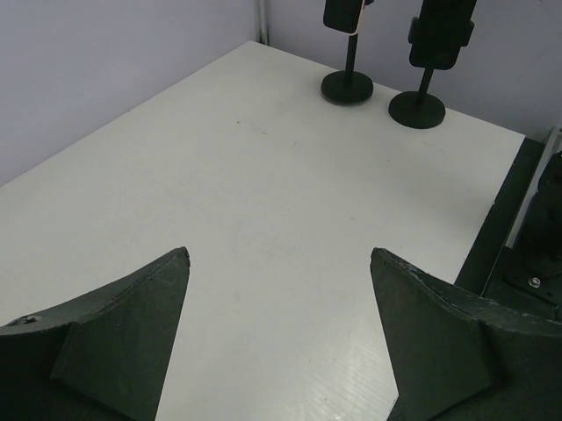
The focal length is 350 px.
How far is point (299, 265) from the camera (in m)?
0.488
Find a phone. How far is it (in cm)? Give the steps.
Location: (442, 30)
Edges: (410, 29), (470, 36)
Apparent size = √((470 − 410)² + (36 − 29)²) = 60 px
Actual size ≈ 9.2 cm
Depth = focal length × actual size / apparent size = 350 × 9.2 / 60 = 53.7 cm
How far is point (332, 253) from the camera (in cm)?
49.9
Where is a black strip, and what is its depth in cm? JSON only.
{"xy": [477, 269], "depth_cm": 48.2}
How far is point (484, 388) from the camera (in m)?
0.066
